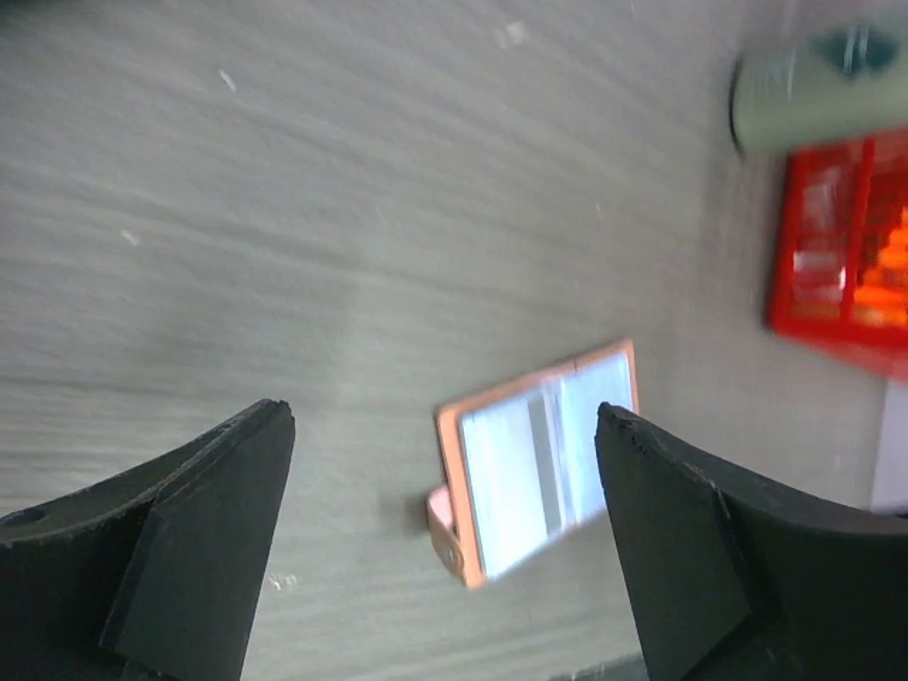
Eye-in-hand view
Looking down from my wrist, is the red basket at [840, 287] off to my left? Format: JSON Answer: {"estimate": false}
Work out how far the red basket at [840, 287] is from the camera's viewpoint. I need it in millimeters. No need to be exact. Format: JSON Answer: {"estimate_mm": 436}
